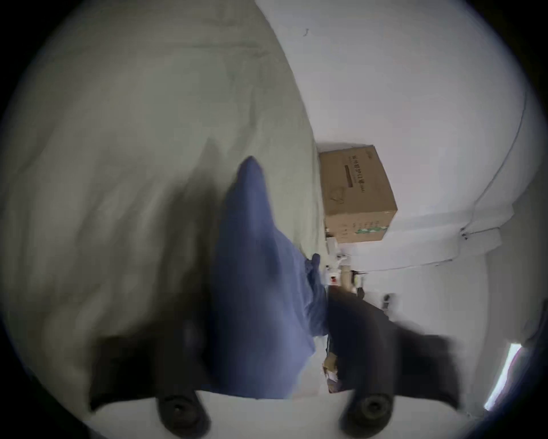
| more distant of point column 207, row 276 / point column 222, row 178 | Point column 222, row 178 |
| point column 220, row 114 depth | 13cm |
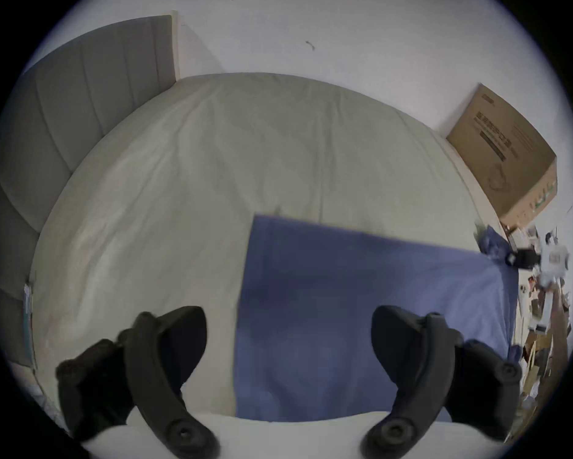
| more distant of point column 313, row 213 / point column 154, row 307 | Point column 313, row 213 |
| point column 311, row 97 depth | 40cm |
